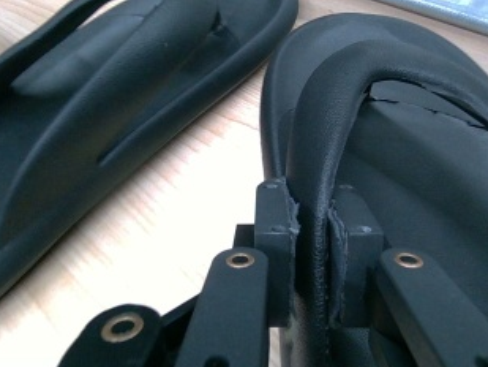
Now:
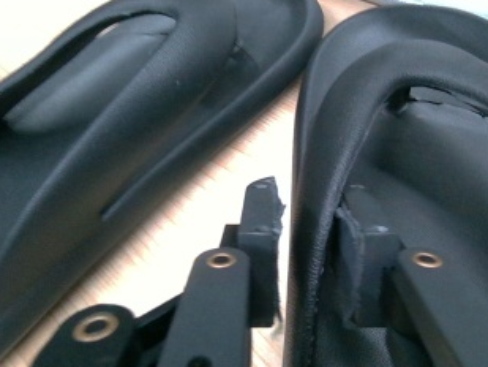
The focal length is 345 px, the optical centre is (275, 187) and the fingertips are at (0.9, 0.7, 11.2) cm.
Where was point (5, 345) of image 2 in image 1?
[12, 275]
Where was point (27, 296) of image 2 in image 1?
[33, 229]
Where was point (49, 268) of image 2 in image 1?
[53, 205]
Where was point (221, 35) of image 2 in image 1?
[204, 8]
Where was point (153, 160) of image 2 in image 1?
[145, 116]
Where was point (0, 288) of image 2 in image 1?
[10, 218]
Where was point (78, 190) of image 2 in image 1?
[78, 135]
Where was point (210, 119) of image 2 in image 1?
[196, 83]
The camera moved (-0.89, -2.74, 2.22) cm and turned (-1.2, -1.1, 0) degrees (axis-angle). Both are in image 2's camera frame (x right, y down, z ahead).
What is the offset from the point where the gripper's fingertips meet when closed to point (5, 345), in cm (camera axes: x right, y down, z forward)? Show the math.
In image 1: (12, 275)
Lens distortion: small
With the camera's turn undone = (12, 275) rotated by (1.2, 1.1, 0) degrees = (24, 266)
Shift in y = 266 − 345 = -79 px
Pixels from centre = 266 − 187 = 79 px
Depth = (focal length × move down − pixels from centre × move ahead) ÷ shift = (345 × (-2.74) − 79 × 2.22) ÷ (-79) = (-945.3 − 175.38) ÷ (-79) = -1120.68 ÷ (-79) = 14.2 cm
Right of the camera ≈ -11.3 cm
Down from the camera ≈ 6.6 cm
Offset = (right, down, depth) − fingertips = (-11.3, 6.6, 14.2) − (0.9, 0.7, 11.2) = (-12.2, 5.9, 3.0) cm
Would the fingertips close on that exact spot? no
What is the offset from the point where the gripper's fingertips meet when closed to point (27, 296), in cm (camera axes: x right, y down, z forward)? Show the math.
In image 1: (33, 229)
Lens distortion: small
With the camera's turn undone = (33, 229) rotated by (1.2, 1.1, 0) degrees = (43, 221)
Shift in y = 221 − 296 = -75 px
Pixels from centre = 221 − 187 = 34 px
Depth = (focal length × move down − pixels from centre × move ahead) ÷ shift = (345 × (-2.74) − 34 × 2.22) ÷ (-75) = (-945.3 − 75.48) ÷ (-75) = -1020.78 ÷ (-75) = 13.6 cm
Right of the camera = (x − centre x) × depth ÷ focal length = (27 − 275) × 13.6 ÷ 345 = -9.8 cm
Down from the camera = (y − centre y) × depth ÷ focal length = (296 − 187) × 13.6 ÷ 345 = 4.3 cm
Offset = (right, down, depth) − fingertips = (-9.8, 4.3, 13.6) − (0.9, 0.7, 11.2) = (-10.7, 3.6, 2.4) cm
Would the fingertips close on that exact spot? no
